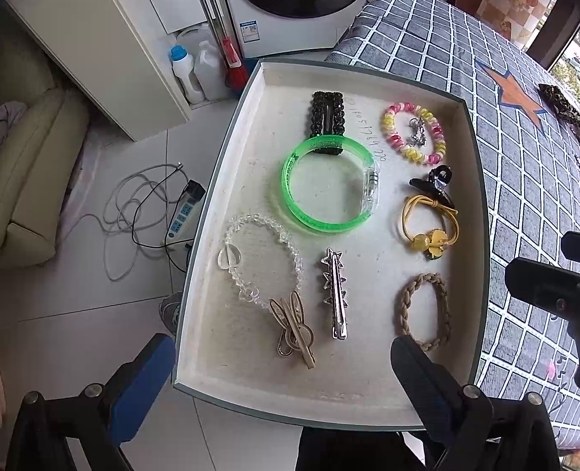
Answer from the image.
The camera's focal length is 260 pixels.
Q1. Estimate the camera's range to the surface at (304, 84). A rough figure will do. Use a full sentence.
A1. Looking through the camera, the surface at (304, 84) is about 24 cm away.

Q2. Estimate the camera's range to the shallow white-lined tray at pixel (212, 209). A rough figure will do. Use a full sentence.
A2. Looking through the camera, the shallow white-lined tray at pixel (212, 209) is about 18 cm away.

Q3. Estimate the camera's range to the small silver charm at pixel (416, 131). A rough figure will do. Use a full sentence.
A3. Looking through the camera, the small silver charm at pixel (416, 131) is about 22 cm away.

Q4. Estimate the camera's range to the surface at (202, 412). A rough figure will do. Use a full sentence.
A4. Looking through the camera, the surface at (202, 412) is about 67 cm away.

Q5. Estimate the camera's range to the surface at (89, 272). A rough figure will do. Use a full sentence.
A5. Looking through the camera, the surface at (89, 272) is about 80 cm away.

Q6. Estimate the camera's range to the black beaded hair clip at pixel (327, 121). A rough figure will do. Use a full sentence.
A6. Looking through the camera, the black beaded hair clip at pixel (327, 121) is about 22 cm away.

